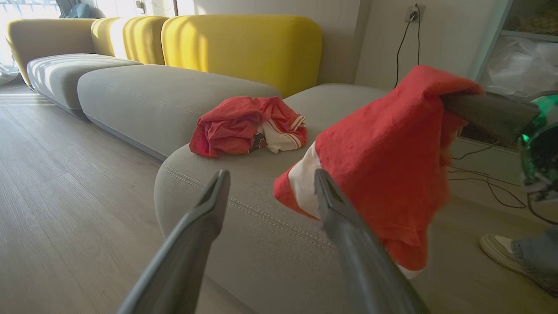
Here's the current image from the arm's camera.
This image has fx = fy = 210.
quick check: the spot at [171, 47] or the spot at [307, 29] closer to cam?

spot at [307, 29]

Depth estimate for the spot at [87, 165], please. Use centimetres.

101.7

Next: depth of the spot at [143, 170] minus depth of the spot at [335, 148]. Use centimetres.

83.1

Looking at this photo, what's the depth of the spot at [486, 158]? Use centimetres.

108.9

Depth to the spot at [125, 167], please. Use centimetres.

101.8

